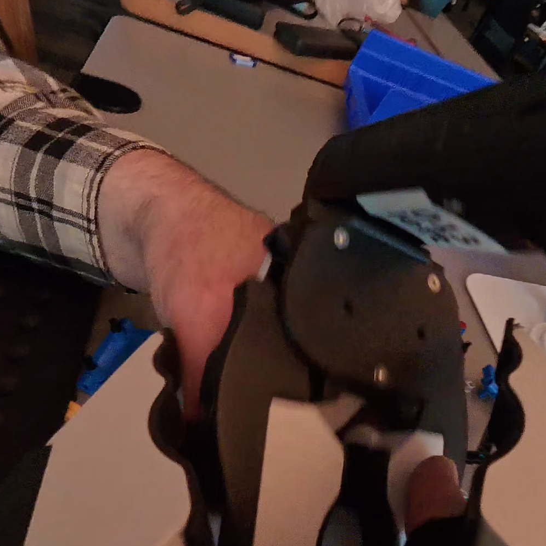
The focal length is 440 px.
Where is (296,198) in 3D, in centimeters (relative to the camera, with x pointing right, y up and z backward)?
(2.9, 7.1, -49.3)

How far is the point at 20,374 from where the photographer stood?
0.246 metres

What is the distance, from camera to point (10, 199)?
25.1 centimetres

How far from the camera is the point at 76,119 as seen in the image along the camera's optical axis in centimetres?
26.7

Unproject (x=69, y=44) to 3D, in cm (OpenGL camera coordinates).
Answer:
(-86.2, 95.0, -238.0)

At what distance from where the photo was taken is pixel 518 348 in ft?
0.344

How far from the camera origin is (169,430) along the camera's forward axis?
0.312ft

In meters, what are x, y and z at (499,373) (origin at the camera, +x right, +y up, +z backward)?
(0.064, -0.028, -0.113)

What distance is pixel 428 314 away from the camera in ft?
0.469

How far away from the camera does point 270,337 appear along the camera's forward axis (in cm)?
11.8

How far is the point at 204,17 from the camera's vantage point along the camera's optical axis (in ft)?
2.392

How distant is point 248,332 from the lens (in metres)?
0.116
